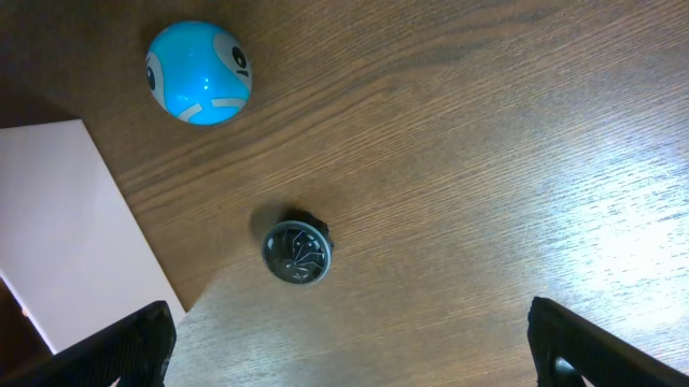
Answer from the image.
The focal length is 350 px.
1. How much is the width of the black disc, in cm? Leave out the unit.
5.2
2. nearer the camera? the blue ball or the black disc
blue ball
3. 9.1 cm of clearance, enough for the blue ball? True or false?
True.
